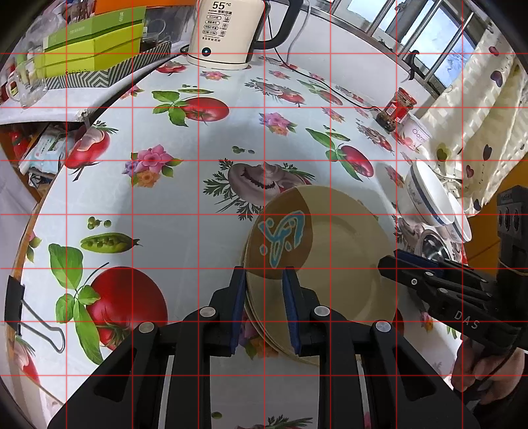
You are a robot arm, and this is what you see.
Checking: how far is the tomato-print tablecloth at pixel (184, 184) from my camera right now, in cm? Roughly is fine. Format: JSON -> {"estimate_cm": 17}
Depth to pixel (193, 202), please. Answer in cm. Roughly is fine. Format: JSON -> {"estimate_cm": 17}
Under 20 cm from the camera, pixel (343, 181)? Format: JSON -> {"estimate": false}
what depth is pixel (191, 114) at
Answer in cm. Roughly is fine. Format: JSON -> {"estimate_cm": 22}
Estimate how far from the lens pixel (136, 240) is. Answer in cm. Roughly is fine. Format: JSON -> {"estimate_cm": 14}
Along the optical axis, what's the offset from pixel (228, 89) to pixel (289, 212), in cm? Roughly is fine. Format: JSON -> {"estimate_cm": -13}
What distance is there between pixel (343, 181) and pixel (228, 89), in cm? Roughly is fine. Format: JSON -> {"estimate_cm": 23}
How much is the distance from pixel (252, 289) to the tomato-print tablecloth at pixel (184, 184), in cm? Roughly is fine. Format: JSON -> {"estimate_cm": 12}
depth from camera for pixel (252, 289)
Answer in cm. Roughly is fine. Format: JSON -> {"estimate_cm": 11}
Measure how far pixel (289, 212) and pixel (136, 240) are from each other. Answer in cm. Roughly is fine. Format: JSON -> {"estimate_cm": 12}
